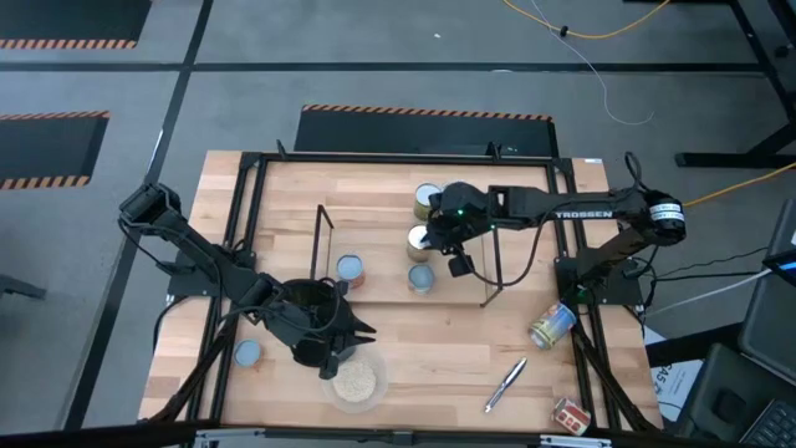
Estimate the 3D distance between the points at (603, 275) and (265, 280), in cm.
72.7
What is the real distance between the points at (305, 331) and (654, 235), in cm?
62.7
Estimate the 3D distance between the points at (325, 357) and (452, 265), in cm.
30.7
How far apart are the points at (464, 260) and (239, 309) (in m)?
0.44
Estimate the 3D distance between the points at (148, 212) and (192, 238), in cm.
10.3
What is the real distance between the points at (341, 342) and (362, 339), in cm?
4.7
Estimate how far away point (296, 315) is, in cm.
64.0
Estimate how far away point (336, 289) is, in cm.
77.1
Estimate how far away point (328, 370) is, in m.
0.69
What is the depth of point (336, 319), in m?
0.68
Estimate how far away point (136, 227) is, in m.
0.67
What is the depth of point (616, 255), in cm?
82.1
